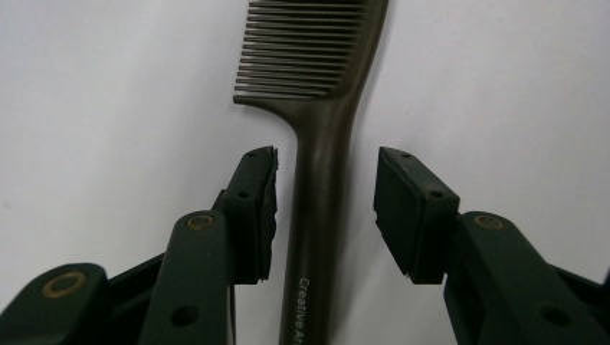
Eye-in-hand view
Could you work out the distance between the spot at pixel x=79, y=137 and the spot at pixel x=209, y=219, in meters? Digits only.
0.096
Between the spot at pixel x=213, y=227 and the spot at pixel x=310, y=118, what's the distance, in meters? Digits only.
0.059
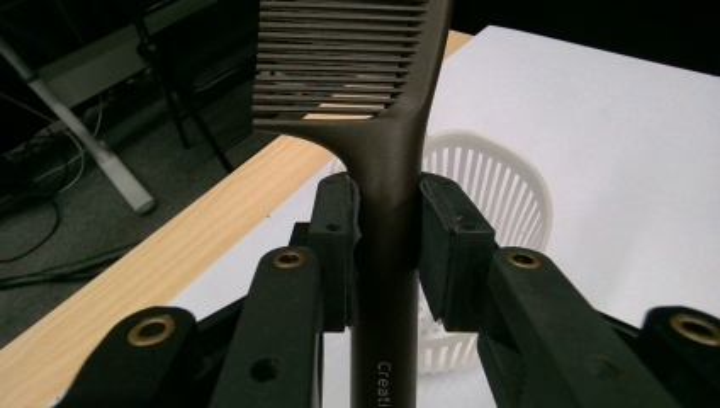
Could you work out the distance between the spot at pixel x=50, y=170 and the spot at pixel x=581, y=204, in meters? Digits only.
1.841
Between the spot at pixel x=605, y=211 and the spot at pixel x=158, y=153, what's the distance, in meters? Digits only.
1.551
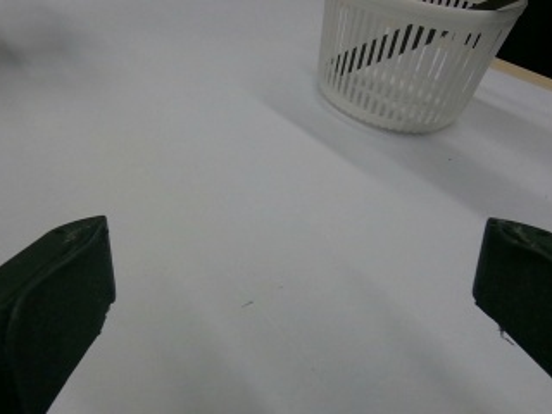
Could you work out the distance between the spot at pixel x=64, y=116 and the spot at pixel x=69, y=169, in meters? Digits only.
0.068
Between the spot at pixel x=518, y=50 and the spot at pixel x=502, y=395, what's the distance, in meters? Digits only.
1.894
